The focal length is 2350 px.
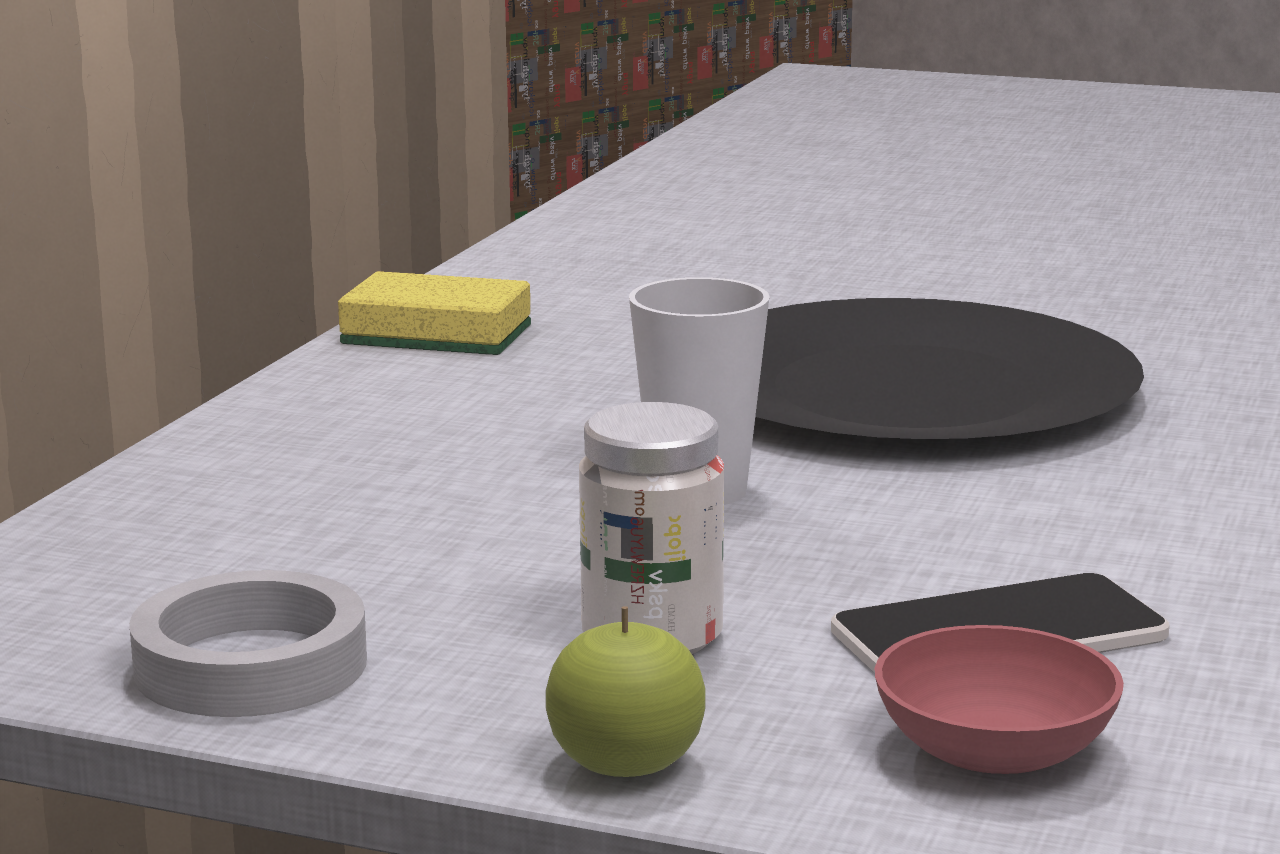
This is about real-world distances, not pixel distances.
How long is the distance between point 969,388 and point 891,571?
0.274 m

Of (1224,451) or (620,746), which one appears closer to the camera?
(620,746)

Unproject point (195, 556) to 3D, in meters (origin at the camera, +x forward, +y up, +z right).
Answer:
(1.142, -0.063, -0.216)

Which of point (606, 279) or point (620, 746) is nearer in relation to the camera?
point (620, 746)

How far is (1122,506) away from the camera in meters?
1.198

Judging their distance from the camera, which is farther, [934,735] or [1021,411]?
[1021,411]

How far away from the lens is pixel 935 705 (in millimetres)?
965

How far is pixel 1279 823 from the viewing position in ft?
2.905

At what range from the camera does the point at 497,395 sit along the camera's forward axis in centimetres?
137.2

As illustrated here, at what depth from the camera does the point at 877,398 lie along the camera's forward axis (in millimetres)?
1350

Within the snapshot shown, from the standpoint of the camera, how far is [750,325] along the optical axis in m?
1.168

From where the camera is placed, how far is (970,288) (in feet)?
5.188

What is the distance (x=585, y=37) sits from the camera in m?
5.158

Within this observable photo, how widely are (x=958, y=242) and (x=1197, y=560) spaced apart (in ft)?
1.972

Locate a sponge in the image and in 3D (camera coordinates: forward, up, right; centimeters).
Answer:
(435, 312), at (144.7, 7.1, -12.6)

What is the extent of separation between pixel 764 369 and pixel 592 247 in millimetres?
327

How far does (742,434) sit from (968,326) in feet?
1.029

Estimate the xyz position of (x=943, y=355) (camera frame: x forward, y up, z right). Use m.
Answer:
(1.427, 0.044, 0.185)
